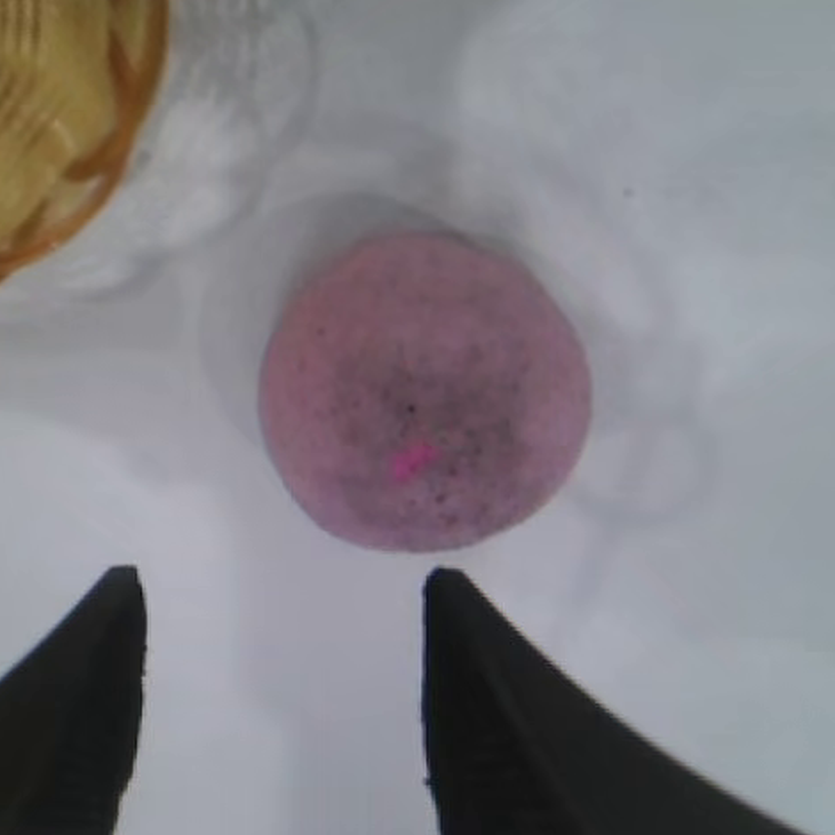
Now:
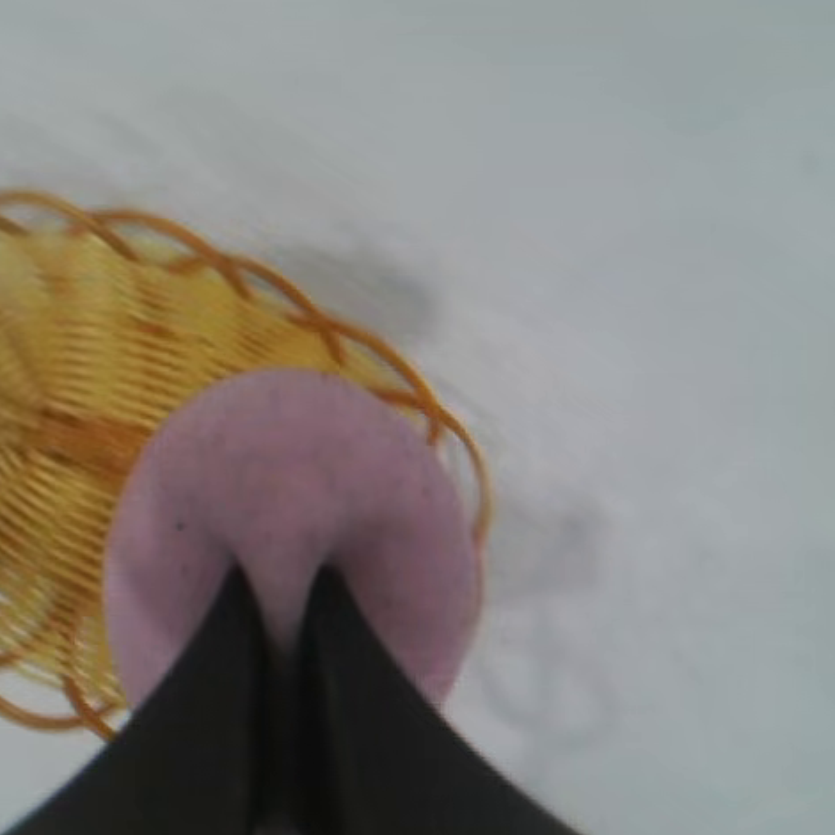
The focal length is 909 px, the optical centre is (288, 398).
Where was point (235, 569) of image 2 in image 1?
moved
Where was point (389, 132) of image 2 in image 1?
out of view
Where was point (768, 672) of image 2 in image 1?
[676, 128]
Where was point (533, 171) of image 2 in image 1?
out of view
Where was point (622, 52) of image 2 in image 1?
out of view
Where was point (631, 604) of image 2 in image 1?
[478, 67]
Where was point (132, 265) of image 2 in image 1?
out of view
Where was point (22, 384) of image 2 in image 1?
out of view
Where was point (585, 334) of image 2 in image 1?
out of view
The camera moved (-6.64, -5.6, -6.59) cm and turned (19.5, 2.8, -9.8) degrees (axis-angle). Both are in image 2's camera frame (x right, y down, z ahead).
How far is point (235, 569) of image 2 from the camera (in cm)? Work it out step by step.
Same point in image 1: it moved, so can't triangulate
Depth ≈ 11.9 cm
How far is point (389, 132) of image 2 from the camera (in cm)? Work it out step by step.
Same point in image 1: out of view, so can't triangulate
Depth ≈ 27.4 cm
